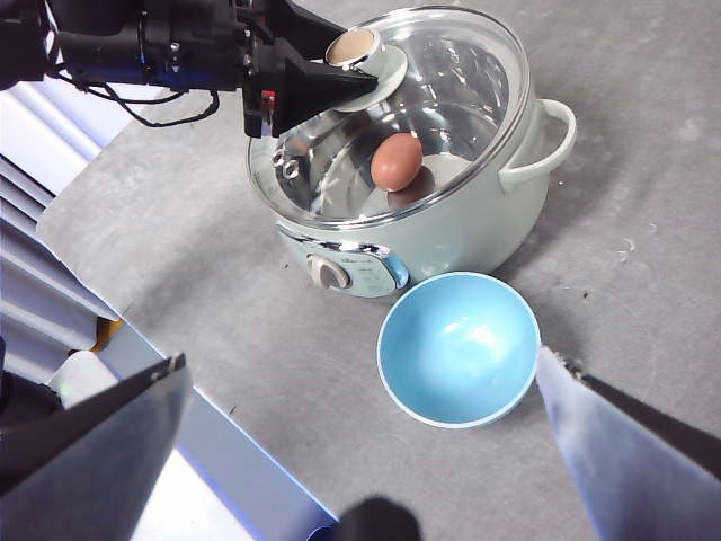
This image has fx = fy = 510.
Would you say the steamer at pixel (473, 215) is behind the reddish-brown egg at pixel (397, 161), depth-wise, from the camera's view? nope
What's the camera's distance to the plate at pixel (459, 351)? 41.1 centimetres
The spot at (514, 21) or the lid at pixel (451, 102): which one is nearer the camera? the lid at pixel (451, 102)
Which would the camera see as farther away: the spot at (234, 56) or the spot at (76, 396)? the spot at (76, 396)
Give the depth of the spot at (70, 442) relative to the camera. 8.4 centimetres
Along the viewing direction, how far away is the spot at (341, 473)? 40.7 centimetres
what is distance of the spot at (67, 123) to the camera 130.9 centimetres
